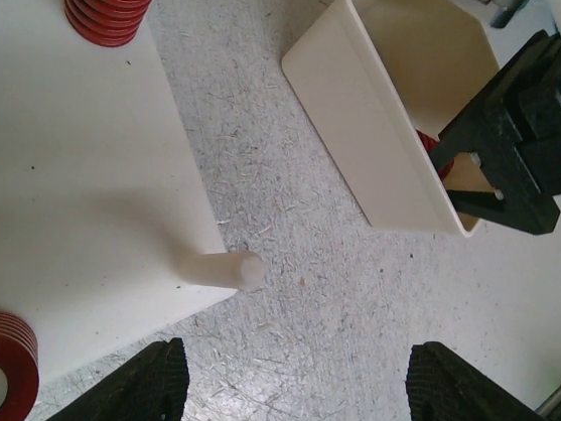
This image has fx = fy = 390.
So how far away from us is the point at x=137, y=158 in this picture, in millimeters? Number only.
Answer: 179
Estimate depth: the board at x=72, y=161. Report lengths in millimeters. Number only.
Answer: 165
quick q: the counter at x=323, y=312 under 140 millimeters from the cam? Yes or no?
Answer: no
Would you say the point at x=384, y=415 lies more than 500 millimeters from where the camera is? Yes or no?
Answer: no
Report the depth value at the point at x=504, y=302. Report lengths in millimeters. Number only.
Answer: 356
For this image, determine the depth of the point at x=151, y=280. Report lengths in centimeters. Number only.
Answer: 17.5
